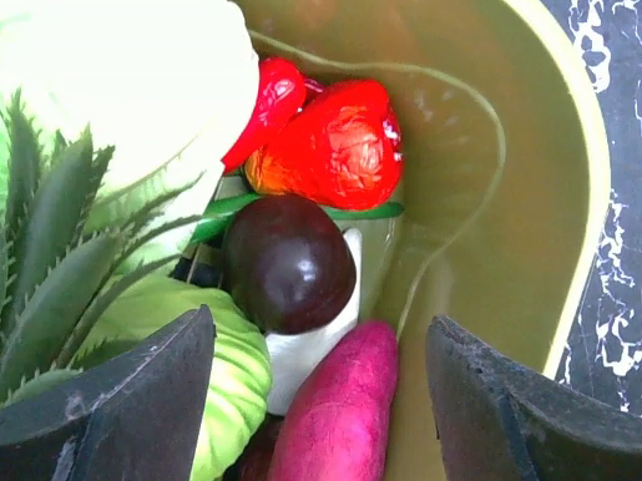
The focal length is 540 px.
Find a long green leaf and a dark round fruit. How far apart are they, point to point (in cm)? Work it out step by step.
Long green leaf: pixel (44, 325), depth ≈ 13.7 cm
Dark round fruit: pixel (287, 254), depth ≈ 23.0 cm
Difference across the image ≈ 5.9 cm
Depth difference = 23.0 - 13.7 = 9.3 cm
Distance = √(difference across the image² + depth difference²) = √(5.9² + 9.3²) = 11.0 cm
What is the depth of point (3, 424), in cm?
7.4
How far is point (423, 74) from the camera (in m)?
0.21
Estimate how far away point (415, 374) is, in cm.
23.9
